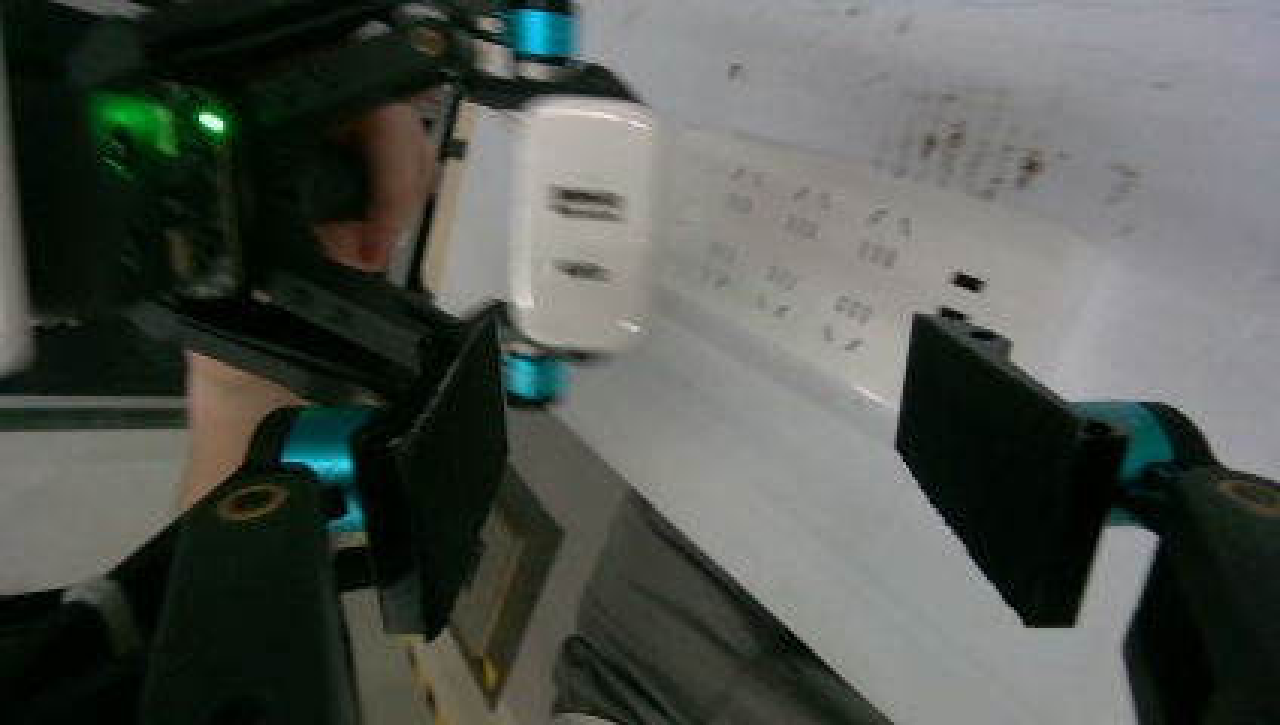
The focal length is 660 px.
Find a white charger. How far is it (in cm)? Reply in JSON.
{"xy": [593, 140], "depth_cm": 12.8}
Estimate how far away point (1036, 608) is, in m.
0.076
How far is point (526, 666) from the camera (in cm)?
146.6
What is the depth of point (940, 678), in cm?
27.4
